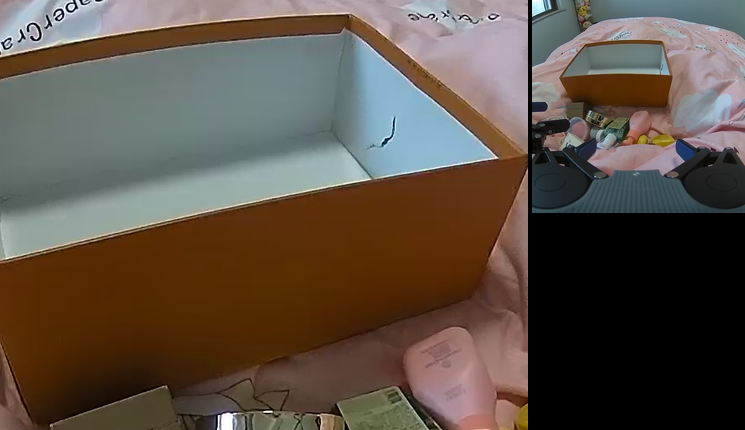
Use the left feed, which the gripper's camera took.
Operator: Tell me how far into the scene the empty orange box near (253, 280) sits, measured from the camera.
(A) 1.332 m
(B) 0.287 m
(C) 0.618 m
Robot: (B) 0.287 m
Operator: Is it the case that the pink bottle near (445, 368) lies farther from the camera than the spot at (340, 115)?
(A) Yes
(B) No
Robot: (B) No
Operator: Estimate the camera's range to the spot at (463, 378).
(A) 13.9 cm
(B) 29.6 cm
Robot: (B) 29.6 cm
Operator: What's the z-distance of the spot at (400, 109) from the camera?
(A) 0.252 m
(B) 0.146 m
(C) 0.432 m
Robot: (C) 0.432 m
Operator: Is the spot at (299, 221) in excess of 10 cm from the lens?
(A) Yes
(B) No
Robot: (A) Yes
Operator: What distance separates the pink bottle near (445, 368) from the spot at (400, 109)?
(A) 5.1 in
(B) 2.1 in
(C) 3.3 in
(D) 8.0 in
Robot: (D) 8.0 in
